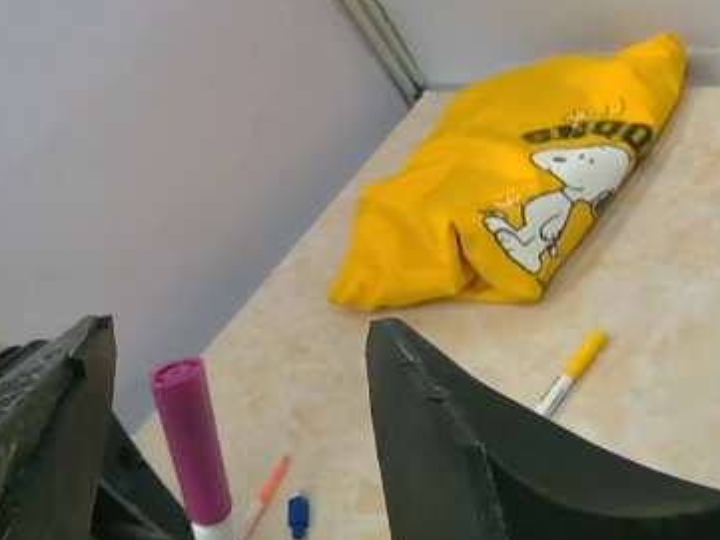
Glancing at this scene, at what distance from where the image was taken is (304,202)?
0.98 m

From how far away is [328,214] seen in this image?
91.8cm

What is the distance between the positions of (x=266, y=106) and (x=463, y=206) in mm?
369

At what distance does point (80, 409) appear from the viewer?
11.1 centimetres

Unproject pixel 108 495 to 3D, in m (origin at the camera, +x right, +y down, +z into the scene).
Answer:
(-0.071, 0.064, 0.217)

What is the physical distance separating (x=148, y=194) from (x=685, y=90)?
0.55 m

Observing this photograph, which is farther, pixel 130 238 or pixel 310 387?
pixel 130 238

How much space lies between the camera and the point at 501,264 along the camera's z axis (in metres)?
0.63

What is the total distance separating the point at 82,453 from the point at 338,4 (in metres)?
0.93

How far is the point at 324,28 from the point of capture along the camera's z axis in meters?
0.96

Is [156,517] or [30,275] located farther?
[30,275]

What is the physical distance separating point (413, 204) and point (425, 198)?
0.02 meters

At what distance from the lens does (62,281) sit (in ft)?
2.66

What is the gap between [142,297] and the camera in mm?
869

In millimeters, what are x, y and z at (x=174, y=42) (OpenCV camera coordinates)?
(-207, -254, 843)

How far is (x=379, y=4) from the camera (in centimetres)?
97.6

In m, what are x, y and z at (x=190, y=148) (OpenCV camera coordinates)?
(-0.195, -0.140, 0.876)

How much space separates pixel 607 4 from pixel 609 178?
212mm

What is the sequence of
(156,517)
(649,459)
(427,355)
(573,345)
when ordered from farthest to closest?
(573,345), (649,459), (156,517), (427,355)

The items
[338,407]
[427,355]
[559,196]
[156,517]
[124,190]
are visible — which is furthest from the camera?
[124,190]

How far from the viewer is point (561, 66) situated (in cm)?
78.4

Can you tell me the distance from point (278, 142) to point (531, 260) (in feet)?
1.38

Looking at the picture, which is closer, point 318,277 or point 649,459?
point 649,459
